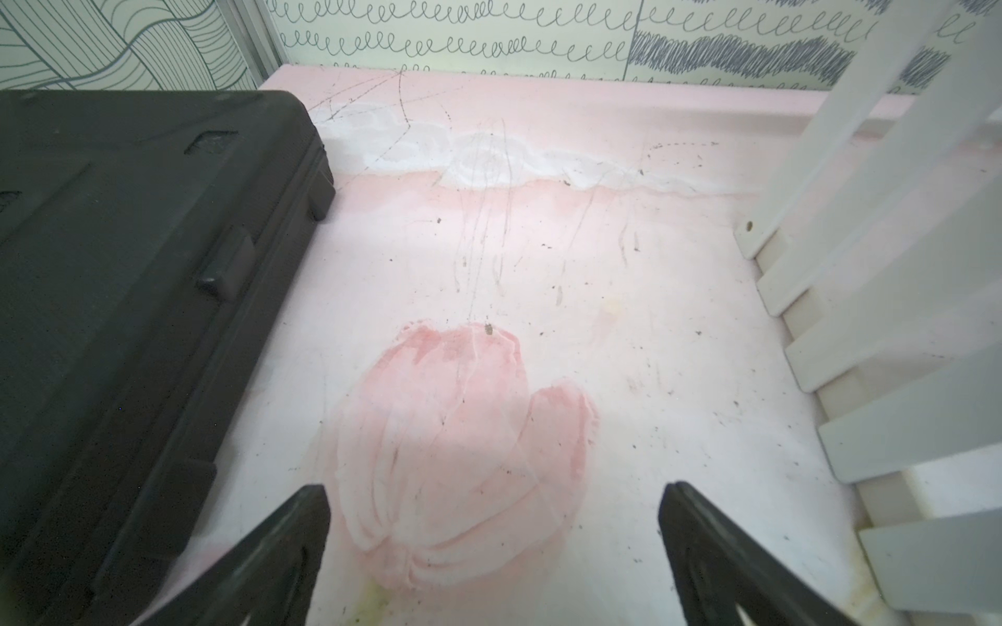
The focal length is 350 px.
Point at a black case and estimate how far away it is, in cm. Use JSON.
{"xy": [165, 196], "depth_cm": 14.6}
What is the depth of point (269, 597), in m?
0.078
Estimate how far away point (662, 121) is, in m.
0.297
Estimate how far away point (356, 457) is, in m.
0.149
